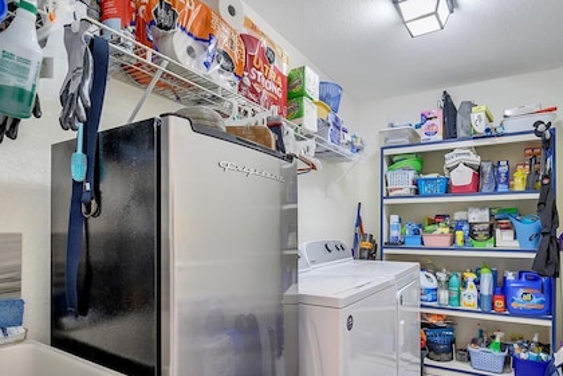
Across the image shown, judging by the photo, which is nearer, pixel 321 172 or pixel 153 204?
pixel 153 204

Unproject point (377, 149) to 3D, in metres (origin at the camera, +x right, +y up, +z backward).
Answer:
(1.04, 0.39, -3.54)

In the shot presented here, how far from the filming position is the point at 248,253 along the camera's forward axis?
102cm

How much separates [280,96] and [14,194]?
1.19 metres

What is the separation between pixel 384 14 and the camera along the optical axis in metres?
2.15

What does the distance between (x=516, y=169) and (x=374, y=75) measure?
4.76 ft

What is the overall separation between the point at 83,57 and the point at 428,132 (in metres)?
2.74

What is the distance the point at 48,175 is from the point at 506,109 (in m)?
3.36

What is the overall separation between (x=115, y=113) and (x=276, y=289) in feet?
3.09

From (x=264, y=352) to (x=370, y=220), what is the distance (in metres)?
2.62

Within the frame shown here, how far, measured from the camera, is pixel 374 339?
1.46 metres

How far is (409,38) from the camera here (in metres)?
2.40

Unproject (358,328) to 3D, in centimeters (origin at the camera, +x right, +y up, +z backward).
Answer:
(33, -59, -133)

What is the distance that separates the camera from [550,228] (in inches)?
89.9

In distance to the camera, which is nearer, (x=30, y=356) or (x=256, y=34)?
(x=30, y=356)

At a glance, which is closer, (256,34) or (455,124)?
(256,34)

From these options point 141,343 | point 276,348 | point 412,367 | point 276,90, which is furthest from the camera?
point 412,367

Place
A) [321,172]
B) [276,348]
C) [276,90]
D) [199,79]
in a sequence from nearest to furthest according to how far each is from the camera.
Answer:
[276,348] → [199,79] → [276,90] → [321,172]

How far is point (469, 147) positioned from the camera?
2.81m

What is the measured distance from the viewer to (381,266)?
7.48 feet

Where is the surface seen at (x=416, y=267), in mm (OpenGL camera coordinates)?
(969, -575, -2261)

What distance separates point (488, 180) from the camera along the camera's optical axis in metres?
2.72

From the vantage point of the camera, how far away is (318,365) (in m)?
1.23
